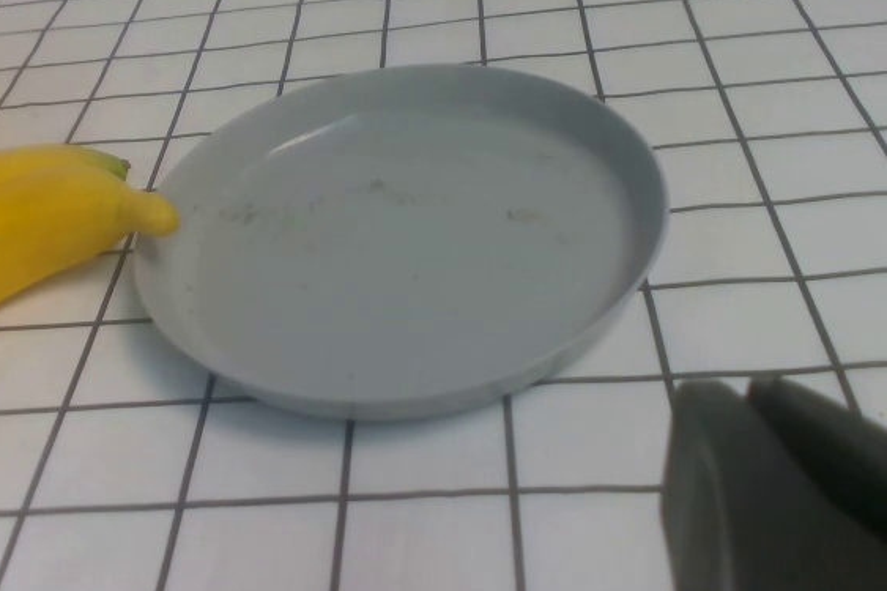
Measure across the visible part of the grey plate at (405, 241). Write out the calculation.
Actual size ≈ 18.7 cm
Edges: (136, 278), (667, 207)
Size in the image = √((667 − 136)² + (278 − 207)²) = 536 px
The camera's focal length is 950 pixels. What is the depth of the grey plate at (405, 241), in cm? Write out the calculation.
Depth = focal length × actual size / size in the image = 950 × 18.7 / 536 = 33.1 cm
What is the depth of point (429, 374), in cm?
30.3
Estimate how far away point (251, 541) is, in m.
0.272
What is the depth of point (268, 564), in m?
0.266
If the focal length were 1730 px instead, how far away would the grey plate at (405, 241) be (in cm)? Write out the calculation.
Depth = focal length × actual size / size in the image = 1730 × 18.7 / 536 = 60.4 cm
